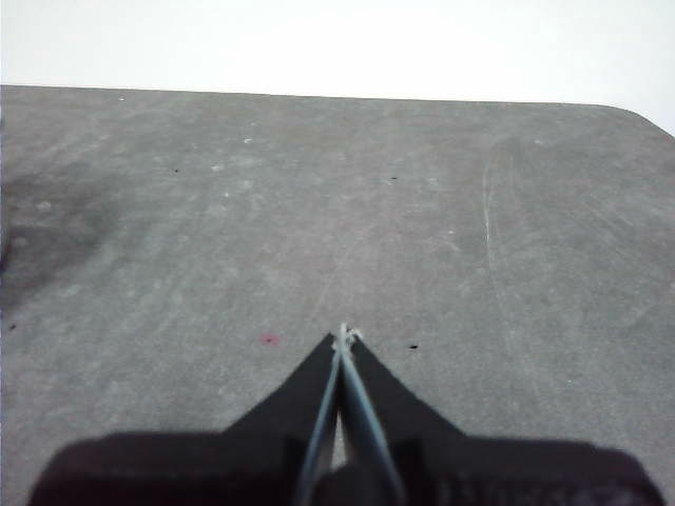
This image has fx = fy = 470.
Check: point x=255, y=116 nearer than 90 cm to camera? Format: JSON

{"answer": true}

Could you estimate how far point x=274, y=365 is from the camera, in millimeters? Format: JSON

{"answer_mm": 276}

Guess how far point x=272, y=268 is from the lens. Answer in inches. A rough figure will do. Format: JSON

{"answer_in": 14}

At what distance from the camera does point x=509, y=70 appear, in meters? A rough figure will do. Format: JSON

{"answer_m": 0.71}

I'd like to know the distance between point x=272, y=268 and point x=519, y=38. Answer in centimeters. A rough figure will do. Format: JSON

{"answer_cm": 55}

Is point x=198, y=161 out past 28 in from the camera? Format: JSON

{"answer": false}

